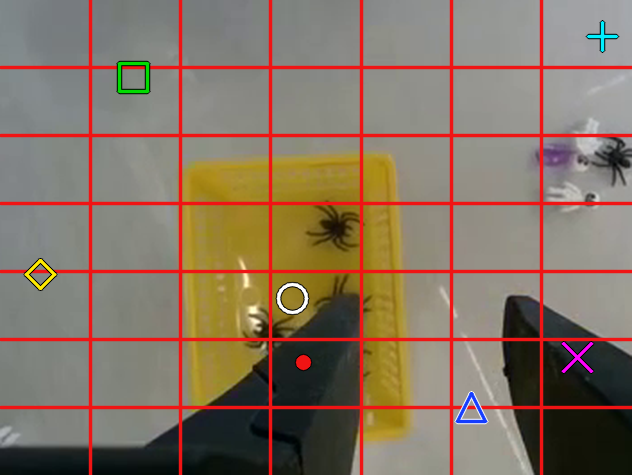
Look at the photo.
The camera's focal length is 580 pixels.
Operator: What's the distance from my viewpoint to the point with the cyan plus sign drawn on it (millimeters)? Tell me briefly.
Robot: That's 360 millimetres.
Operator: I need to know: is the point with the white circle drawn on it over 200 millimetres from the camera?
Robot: yes
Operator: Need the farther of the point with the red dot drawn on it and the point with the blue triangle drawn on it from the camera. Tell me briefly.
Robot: My answer is the point with the blue triangle drawn on it.
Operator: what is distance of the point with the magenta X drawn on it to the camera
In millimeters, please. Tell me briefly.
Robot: About 76 millimetres.
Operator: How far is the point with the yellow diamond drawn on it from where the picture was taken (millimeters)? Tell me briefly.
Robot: Roughly 370 millimetres.
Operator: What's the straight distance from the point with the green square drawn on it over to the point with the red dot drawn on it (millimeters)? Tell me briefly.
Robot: Estimated: 333 millimetres.
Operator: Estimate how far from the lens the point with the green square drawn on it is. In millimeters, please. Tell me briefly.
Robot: About 372 millimetres.
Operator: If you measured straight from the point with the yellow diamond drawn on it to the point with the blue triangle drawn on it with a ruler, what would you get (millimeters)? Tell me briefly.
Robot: Looks like 275 millimetres.
